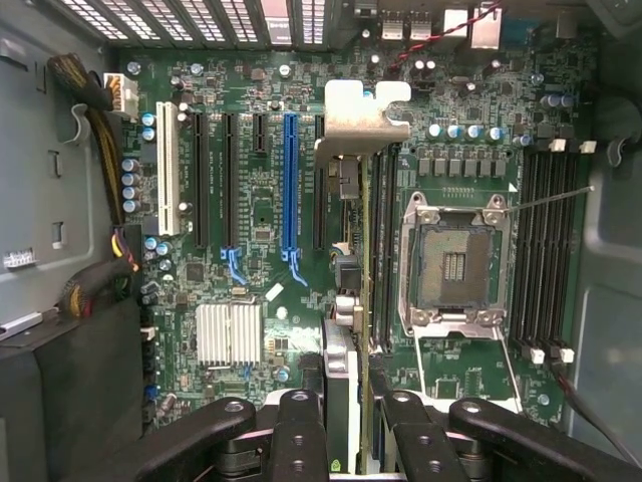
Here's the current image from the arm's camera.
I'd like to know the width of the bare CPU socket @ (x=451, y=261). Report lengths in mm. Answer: 77
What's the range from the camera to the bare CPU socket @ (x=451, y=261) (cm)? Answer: 27.8
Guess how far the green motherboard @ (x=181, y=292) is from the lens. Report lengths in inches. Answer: 11.0
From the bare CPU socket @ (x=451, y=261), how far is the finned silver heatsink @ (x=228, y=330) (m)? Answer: 0.165
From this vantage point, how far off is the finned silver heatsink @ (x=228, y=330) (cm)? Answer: 28.0
